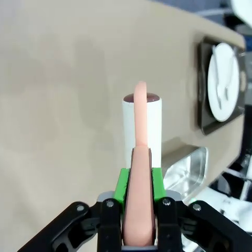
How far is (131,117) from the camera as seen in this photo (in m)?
0.200

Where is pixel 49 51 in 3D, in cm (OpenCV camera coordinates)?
(-11.1, -10.7, 24.5)

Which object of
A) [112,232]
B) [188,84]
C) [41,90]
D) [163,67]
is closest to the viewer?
[112,232]

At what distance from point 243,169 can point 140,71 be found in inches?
71.62

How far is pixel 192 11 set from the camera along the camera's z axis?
5.668 feet

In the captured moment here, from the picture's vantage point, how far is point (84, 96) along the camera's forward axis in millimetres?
294

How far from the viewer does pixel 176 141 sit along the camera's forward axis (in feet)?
1.541

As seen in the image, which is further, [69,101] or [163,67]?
[163,67]

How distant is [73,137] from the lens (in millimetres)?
293

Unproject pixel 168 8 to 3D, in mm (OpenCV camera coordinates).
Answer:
(93, -272, 374)

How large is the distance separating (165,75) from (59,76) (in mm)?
232

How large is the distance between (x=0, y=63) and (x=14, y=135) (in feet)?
0.329

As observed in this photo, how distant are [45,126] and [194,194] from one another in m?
0.543

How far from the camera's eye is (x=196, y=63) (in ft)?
1.552

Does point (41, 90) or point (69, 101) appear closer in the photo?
point (41, 90)

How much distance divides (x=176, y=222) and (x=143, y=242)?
0.072 ft

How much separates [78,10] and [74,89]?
12.8 cm

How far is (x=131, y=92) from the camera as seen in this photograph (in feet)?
1.150

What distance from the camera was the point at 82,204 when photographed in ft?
0.360

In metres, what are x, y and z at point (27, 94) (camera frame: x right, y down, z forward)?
(-0.136, -0.043, 0.238)

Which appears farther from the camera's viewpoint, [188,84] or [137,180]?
[188,84]

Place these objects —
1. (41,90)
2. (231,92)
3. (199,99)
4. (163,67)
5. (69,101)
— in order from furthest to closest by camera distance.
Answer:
(231,92) → (199,99) → (163,67) → (69,101) → (41,90)

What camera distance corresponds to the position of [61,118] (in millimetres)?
276
